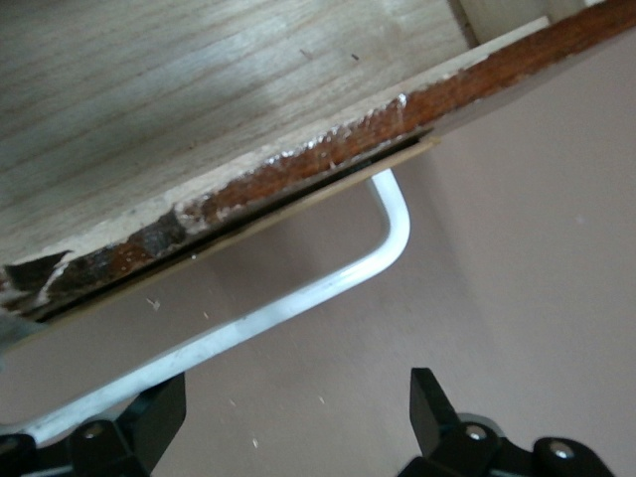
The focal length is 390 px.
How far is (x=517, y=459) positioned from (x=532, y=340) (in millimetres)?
218

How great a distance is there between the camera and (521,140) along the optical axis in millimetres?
294

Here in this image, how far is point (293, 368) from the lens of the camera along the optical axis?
0.909 feet

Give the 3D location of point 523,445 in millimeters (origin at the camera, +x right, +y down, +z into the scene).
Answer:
(152, 153, 288)

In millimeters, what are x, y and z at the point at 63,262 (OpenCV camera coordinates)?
(-66, 5, 97)

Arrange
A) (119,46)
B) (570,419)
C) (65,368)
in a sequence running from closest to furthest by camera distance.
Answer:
(119,46), (65,368), (570,419)

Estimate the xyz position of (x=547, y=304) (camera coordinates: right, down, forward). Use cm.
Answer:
(17.3, 4.7, 29.2)

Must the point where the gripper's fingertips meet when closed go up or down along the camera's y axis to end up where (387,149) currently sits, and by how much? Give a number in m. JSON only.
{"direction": "up", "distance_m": 0.089}

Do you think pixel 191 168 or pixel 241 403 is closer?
pixel 191 168

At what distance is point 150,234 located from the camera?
9.9 cm

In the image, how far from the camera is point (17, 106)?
0.694ft

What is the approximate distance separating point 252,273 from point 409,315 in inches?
4.68

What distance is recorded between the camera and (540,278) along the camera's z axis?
0.292m

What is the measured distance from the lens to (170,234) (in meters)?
0.100

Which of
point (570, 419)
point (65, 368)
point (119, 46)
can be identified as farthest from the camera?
point (570, 419)

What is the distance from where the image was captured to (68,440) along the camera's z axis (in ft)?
0.351

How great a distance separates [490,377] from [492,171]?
0.509ft

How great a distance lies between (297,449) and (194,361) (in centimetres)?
18.4

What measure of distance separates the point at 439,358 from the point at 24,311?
0.257 metres

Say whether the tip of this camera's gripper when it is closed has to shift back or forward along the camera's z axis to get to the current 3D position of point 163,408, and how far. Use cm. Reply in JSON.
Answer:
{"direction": "back", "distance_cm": 3.0}

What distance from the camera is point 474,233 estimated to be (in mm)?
289

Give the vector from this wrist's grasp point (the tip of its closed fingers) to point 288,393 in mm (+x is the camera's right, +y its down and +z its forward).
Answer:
(-13, 46, 112)

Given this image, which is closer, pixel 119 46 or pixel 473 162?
pixel 119 46

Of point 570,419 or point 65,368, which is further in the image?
point 570,419

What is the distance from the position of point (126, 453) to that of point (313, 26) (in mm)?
227

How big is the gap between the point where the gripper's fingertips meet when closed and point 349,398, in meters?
0.130

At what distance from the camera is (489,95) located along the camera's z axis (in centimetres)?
10.6
